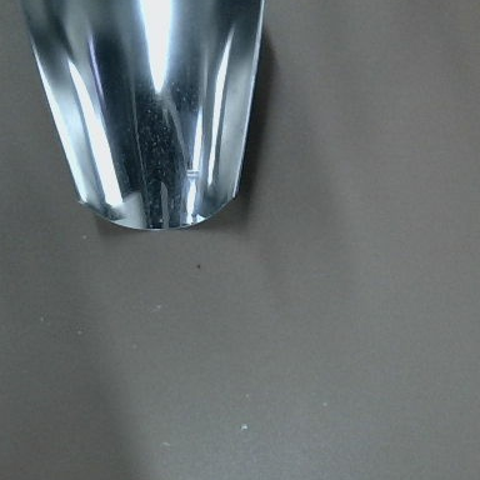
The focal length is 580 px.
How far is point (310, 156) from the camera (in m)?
0.27
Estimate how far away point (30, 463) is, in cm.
28.0
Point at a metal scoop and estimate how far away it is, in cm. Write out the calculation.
Pixel: (146, 105)
Edges: (50, 111), (250, 111)
Size in pixels = 250 - 50 = 200 px
Real size ~ 8.4 cm
Depth = focal length * real size / size in pixels = 580 * 8.4 / 200 = 24.4 cm
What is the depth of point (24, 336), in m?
0.28
